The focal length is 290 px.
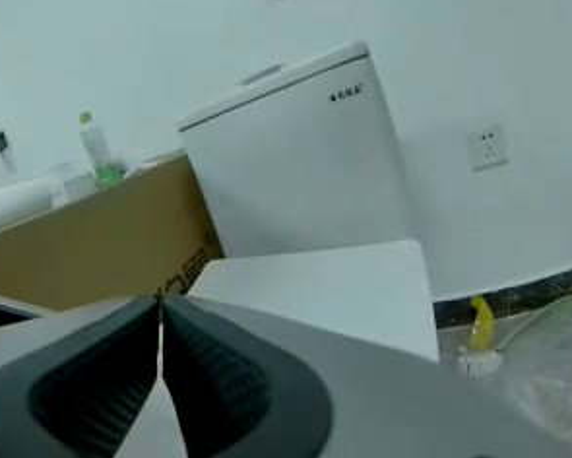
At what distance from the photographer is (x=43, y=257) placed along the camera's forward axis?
0.894 ft

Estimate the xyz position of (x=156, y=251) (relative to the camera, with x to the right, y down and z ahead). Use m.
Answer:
(-0.209, 0.045, 0.463)

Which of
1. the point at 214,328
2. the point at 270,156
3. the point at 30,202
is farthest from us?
the point at 270,156

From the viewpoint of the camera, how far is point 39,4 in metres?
0.635

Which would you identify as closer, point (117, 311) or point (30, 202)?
point (117, 311)

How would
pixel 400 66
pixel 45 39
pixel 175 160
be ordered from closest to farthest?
pixel 175 160 < pixel 400 66 < pixel 45 39

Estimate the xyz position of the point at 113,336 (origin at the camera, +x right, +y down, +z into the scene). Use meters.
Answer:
(-0.046, 0.034, 0.075)

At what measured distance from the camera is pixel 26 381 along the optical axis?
4.2 cm

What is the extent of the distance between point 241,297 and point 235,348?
379mm

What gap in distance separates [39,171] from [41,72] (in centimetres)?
50.2

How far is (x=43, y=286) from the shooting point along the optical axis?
0.273 m

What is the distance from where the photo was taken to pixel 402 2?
52.4 cm

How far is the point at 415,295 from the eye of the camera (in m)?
0.358

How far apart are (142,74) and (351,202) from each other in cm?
68.9

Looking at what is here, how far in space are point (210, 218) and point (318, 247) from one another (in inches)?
9.51

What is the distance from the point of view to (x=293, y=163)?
47.3 cm

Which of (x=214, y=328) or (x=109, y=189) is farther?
(x=109, y=189)

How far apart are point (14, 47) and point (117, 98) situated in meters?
0.769

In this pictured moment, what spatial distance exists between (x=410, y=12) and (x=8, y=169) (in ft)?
6.328

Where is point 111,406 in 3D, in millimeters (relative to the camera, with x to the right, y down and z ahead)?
(-45, 57, 75)

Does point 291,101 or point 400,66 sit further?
point 400,66

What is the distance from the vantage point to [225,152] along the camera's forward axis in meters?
0.495

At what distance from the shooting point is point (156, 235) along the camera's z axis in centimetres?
46.5
